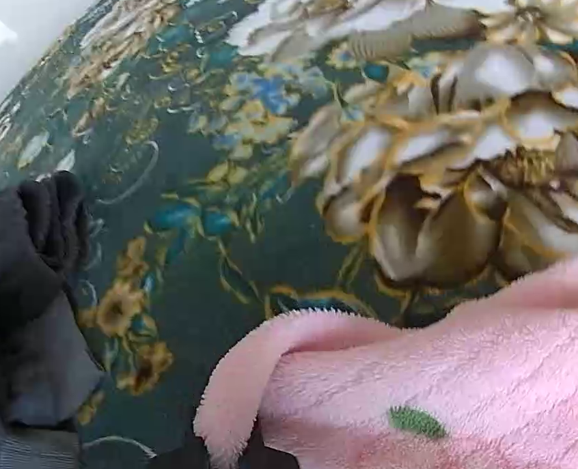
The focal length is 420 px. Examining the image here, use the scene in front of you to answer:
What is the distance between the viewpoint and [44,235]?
27.8cm

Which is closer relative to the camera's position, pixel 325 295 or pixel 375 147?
pixel 325 295

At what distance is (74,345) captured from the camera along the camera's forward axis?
24.9 cm

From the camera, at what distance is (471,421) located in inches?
4.25

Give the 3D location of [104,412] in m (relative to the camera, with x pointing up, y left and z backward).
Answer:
(-0.105, 0.108, -0.216)

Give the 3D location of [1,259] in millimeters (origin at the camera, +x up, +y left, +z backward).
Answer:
(-11, 209, -257)

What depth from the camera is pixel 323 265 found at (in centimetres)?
20.2

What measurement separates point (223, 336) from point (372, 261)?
0.274ft

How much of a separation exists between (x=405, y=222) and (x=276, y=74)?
0.573ft

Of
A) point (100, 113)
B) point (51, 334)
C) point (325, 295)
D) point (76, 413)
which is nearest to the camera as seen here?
point (325, 295)

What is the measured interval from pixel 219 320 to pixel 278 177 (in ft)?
0.299

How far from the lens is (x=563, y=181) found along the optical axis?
166 millimetres

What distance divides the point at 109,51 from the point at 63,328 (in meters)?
0.495

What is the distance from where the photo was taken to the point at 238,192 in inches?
10.13

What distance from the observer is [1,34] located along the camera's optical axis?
1.066m

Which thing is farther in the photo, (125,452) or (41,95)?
(41,95)

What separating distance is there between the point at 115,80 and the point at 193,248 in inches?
13.84

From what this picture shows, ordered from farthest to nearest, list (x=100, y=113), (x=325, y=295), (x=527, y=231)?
1. (x=100, y=113)
2. (x=325, y=295)
3. (x=527, y=231)

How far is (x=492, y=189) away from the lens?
181 mm

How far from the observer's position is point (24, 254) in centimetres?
25.8

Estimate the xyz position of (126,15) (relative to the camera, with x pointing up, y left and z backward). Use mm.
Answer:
(428, 279, -674)

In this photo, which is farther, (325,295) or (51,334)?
(51,334)

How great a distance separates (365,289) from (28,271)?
0.233m
